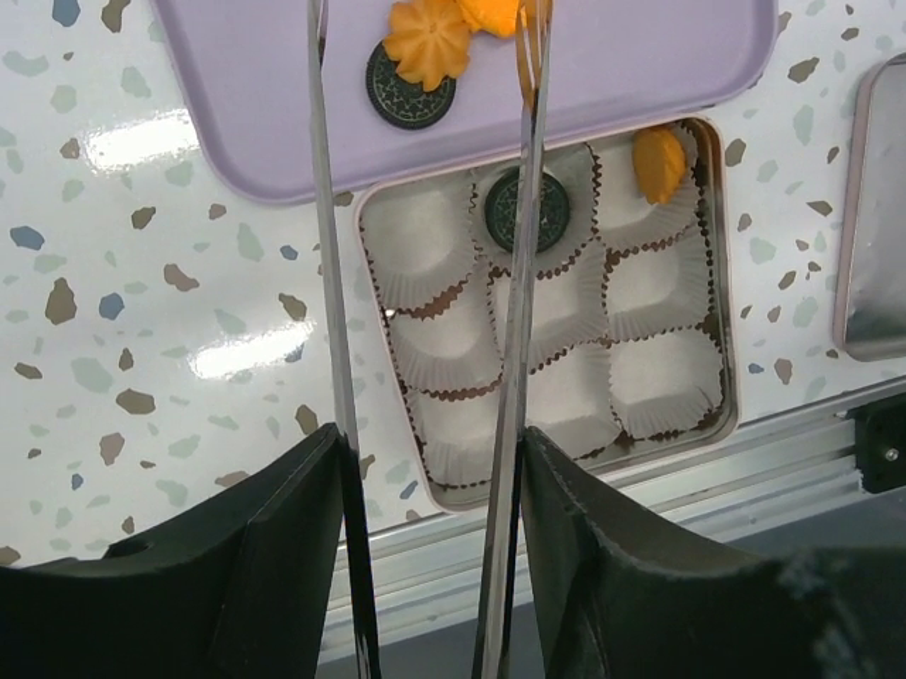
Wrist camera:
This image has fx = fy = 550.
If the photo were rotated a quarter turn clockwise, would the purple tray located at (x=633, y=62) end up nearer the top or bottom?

Bottom

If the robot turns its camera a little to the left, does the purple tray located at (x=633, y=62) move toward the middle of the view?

No

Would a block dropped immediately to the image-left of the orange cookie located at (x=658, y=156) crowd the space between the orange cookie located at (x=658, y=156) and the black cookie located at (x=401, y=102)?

Yes

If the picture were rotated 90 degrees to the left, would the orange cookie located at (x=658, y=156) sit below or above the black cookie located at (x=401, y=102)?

Above

